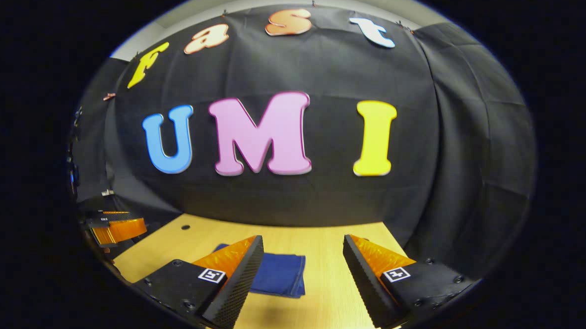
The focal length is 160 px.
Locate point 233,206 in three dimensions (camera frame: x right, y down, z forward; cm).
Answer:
(-27.2, 21.8, 67.0)

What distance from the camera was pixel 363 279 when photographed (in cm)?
7.0

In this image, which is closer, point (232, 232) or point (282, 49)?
point (282, 49)

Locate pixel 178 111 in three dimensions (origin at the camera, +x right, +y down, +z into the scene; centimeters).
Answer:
(-49.9, -26.3, 52.2)

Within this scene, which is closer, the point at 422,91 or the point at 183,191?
the point at 422,91

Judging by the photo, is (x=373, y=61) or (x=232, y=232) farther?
(x=232, y=232)

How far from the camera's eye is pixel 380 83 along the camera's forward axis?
1.601 feet

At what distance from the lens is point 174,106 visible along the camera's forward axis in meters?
0.51

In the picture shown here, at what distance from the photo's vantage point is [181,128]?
544 mm

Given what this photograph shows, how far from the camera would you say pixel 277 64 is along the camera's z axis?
0.49m

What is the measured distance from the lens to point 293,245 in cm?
57.0

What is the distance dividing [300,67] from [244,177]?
0.53 meters

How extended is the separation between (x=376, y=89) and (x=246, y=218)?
0.85m

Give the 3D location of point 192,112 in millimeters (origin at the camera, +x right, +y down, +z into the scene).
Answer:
(-427, -249, 542)

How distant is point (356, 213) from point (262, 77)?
0.75 metres

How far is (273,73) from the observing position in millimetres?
498

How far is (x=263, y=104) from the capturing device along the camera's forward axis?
1.740ft

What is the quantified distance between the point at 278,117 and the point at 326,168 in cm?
27.1

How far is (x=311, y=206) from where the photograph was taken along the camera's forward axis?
25.35 inches

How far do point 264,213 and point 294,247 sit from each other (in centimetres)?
21.8

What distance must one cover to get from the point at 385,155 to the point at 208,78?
81.6 centimetres
